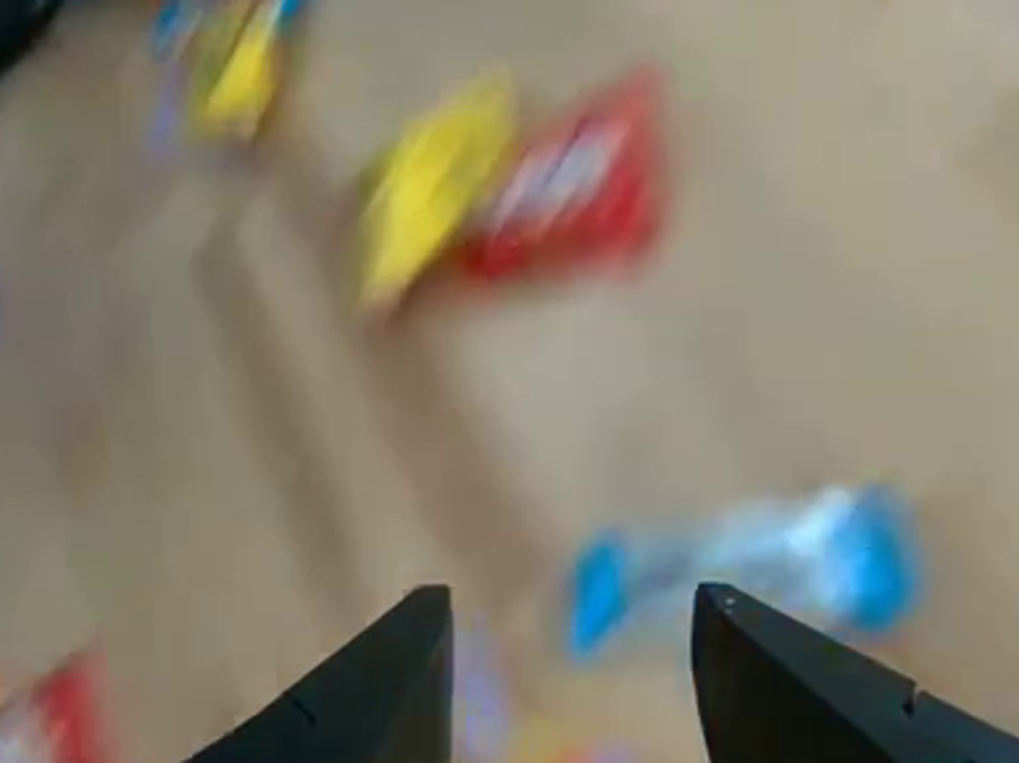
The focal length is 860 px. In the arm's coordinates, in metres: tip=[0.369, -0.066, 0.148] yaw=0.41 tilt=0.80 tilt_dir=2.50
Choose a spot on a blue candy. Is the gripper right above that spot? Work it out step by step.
Blue candy: at (751, 564)
Spot straight below the gripper: (792, 692)
Error right in the image ~ -0.004 m
Error up in the image ~ 0.033 m
Image right, in the arm's axes = (cos(yaw), sin(yaw)) = (cos(0.41), sin(0.41)) = (0.917, 0.399)
Image up, in the arm's axes = (-sin(yaw), cos(yaw)) = (-0.399, 0.917)
Move = error right * image right + error up * image up = -0.004 * (0.917, 0.399) + 0.033 * (-0.399, 0.917) = (-0.017, 0.029) m
Target = tip + move = (0.369, -0.066) + (-0.017, 0.029) = (0.352, -0.037) m
Length of the move = sqrt((-0.017)**2 + 0.029**2) = 0.034 m
Lined up (within 0.02 m)? 0.034 >= 0.02, so no
